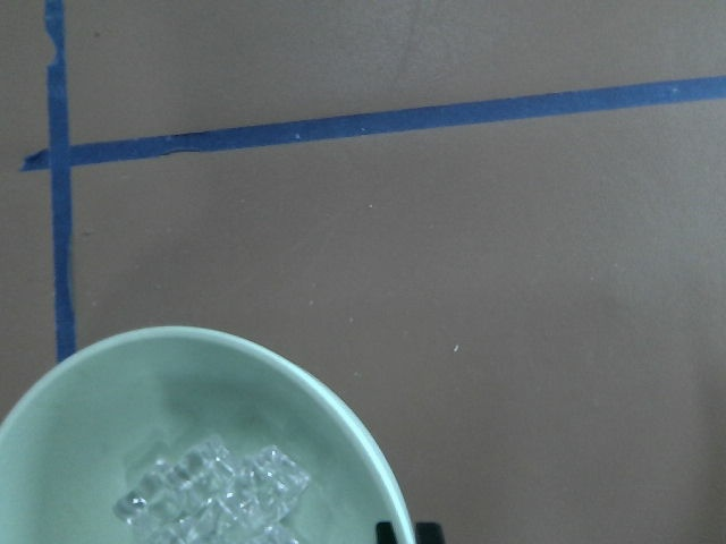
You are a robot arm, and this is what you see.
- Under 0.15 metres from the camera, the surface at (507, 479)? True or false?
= False
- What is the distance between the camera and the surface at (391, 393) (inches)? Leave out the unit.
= 9.1
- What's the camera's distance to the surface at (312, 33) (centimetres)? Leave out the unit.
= 24.4
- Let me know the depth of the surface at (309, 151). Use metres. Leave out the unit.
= 0.240
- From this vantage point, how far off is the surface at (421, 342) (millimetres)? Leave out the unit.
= 232
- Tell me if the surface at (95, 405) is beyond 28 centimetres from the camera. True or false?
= False
